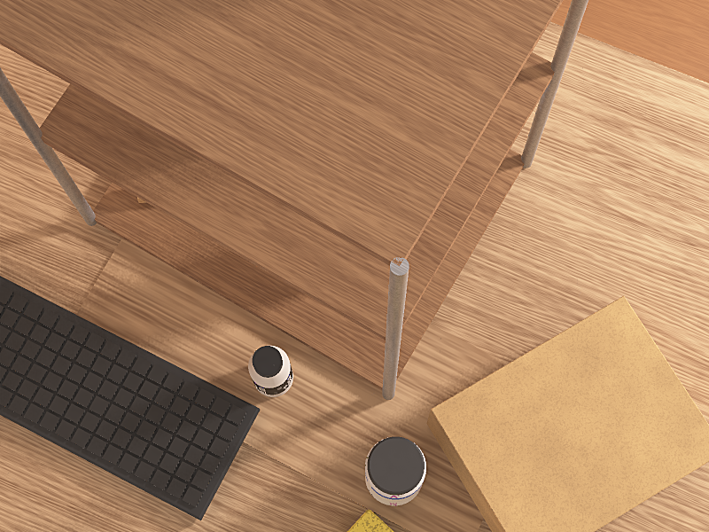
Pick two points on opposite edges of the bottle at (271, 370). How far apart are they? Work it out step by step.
True size ≈ 4.0 cm
Endpoints: (253, 379), (289, 363)
Size in pixels = sqrt((289 - 253)^2 + (379 - 363)^2) = 39 px
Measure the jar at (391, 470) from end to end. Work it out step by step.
True size ≈ 5.8 cm
Endpoints: (365, 470), (425, 470)
Size in pixels = 425 - 365 = 60 px
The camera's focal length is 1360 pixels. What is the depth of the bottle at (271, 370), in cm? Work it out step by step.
Distance = focal length * true size / size in pixels = 1360 * 4.0 / 39 = 139.5 cm
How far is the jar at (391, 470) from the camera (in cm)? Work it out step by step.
Distance = focal length * true size / size in pixels = 1360 * 5.8 / 60 = 131.5 cm
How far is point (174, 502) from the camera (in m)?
1.401
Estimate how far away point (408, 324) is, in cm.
144.8
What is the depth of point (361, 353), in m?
1.440
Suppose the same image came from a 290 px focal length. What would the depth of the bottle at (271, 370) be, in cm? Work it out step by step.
Distance = focal length * true size / size in pixels = 290 * 4.0 / 39 = 29.7 cm
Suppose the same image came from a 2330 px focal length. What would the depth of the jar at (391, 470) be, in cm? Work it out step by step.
Distance = focal length * true size / size in pixels = 2330 * 5.8 / 60 = 225.2 cm
